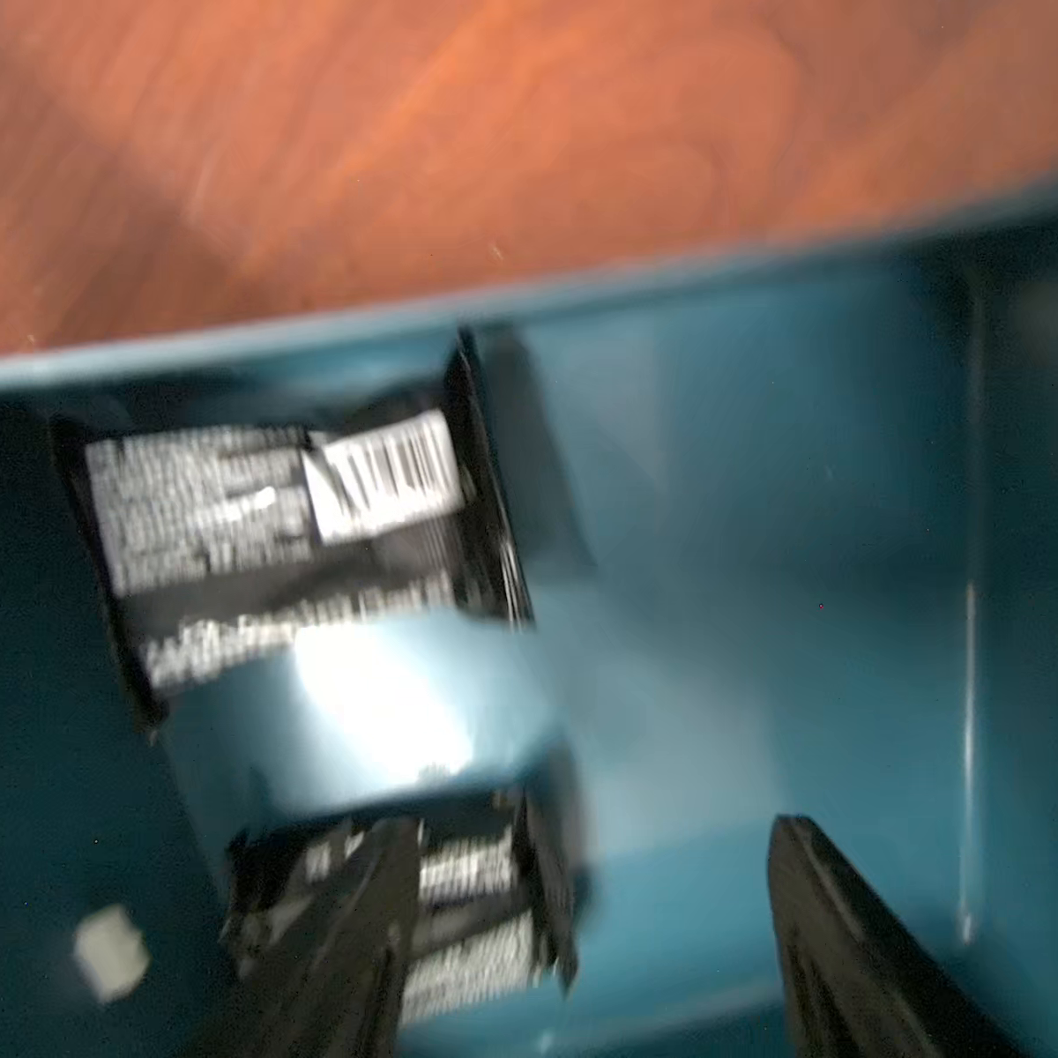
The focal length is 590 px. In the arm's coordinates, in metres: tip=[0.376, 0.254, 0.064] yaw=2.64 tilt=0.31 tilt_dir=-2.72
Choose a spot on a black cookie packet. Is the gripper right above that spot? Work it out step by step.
Black cookie packet: pixel (252, 534)
Spot straight below the gripper: (569, 700)
Gap right in the image: about -0.057 m
Gap up in the image: about 0.046 m
Image right, in the arm's axes = (cos(yaw), sin(yaw)) = (cos(2.64), sin(2.64)) = (-0.877, 0.481)
Image up, in the arm's axes = (-sin(yaw), cos(yaw)) = (-0.481, -0.877)
Move = gap right * image right + gap up * image up = -0.057 * (-0.877, 0.481) + 0.046 * (-0.481, -0.877) = (0.028, -0.068) m
Goal = tip + move = (0.376, 0.254) + (0.028, -0.068) = (0.404, 0.186) m
Length of the move = sqrt(0.028^2 + (-0.068)^2) = 0.074 m
Lined up (within 0.02 m)? 0.074 >= 0.02, so no
